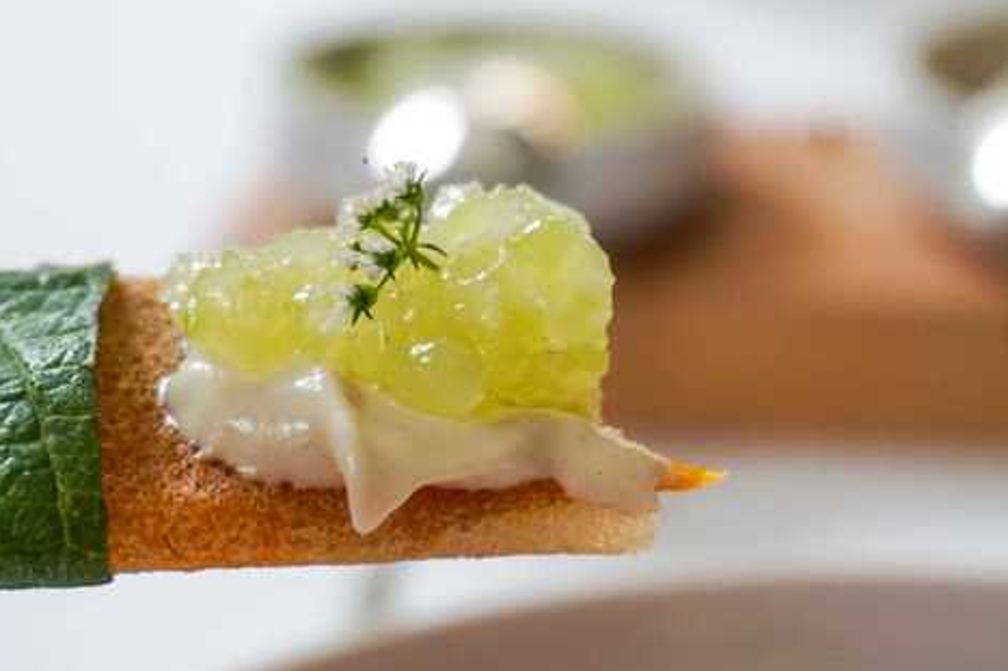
- the tiny green herb sprig at pixel 385,236 overall length: 0.5 inches.
- the white cream spread at pixel 393,443 overall length: 1.6 inches.
- the green sauce in bowl at pixel 465,48 overall length: 2.6 inches.
- the metal bowl at pixel 504,117 overall length: 2.7 inches.
- est. distance the toasted bread cracker at pixel 285,516 to the metal bowl at pixel 504,117: 9.7 inches.
- the toasted bread cracker at pixel 285,516 observed depth: 9.3 inches.
- farther from lens, the tiny green herb sprig at pixel 385,236 or the metal bowl at pixel 504,117: The metal bowl.
